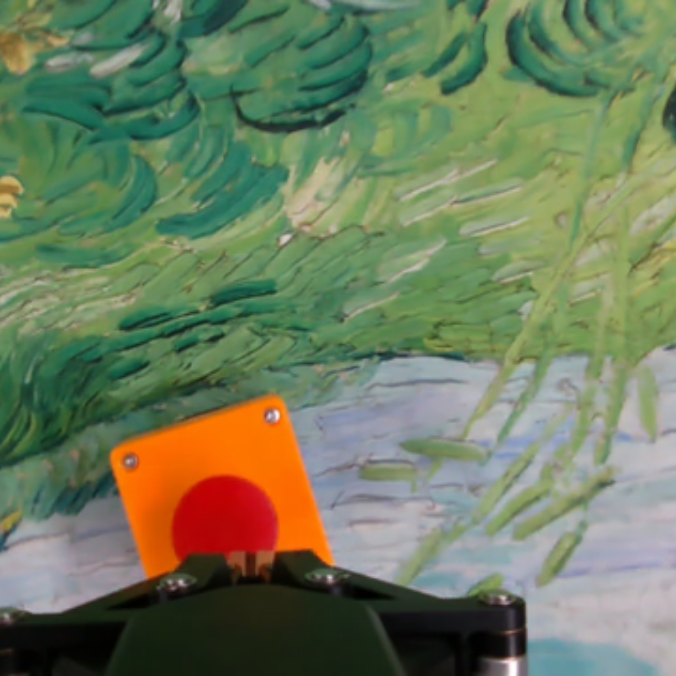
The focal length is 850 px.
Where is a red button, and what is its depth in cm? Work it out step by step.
Pixel: (226, 522)
Edge pixels: (173, 520), (274, 510)
Size in pixels = √((274 - 173)² + (520 - 510)²) = 101 px
Actual size ≈ 3.7 cm
Depth = focal length · actual size / size in pixels = 850 · 3.7 / 101 = 31.1 cm
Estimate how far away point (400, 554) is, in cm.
39.9
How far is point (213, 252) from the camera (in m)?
0.40
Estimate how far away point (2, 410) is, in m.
0.40
